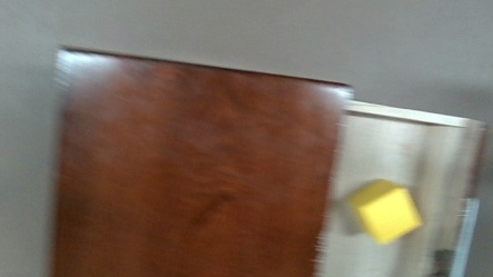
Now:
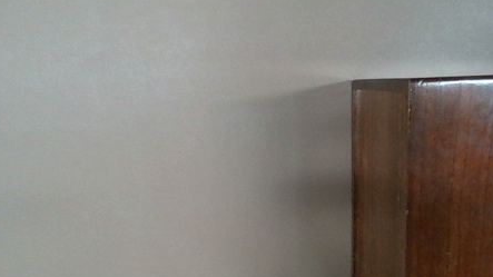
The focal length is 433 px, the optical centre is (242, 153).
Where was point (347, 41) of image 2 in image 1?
[114, 27]
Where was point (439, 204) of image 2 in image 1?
[84, 171]
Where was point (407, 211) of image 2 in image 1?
[55, 175]
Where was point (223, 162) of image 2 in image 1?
out of view
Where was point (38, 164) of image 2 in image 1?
out of view
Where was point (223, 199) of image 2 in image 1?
out of view
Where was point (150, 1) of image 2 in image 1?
out of view
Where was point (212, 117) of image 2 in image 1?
out of view
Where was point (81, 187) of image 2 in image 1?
out of view
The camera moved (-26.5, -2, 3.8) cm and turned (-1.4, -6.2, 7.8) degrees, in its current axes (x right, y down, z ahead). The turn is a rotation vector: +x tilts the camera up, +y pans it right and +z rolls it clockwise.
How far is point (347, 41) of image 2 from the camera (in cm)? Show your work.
In image 1: (114, 27)
Lens distortion: small
Corrected for the turn = (114, 27) rotated by (1.4, 6.2, -7.8) degrees = (147, 34)
Parallax in x = 147 − 347 = -200 px
Pixels from centre = 147 − 242 = -95 px
Depth = (focal length × move right − pixels from centre × move ahead) / parallax = (433 × (-26.5) − (-95) × 3.8) / (-200) = (-11474.5 − (-361)) / (-200) = -11113.5 / (-200) = 55.6 cm
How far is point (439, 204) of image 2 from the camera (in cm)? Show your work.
In image 1: (84, 171)
Lens distortion: small
Corrected for the turn = (84, 171) rotated by (1.4, 6.2, -7.8) degrees = (138, 177)
Parallax in x = 138 − 439 = -301 px
Pixels from centre = 138 − 242 = -104 px
Depth = (focal length × move right − pixels from centre × move ahead) / parallax = (433 × (-26.5) − (-104) × 3.8) / (-301) = (-11474.5 − (-395.2)) / (-301) = -11079.3 / (-301) = 36.8 cm
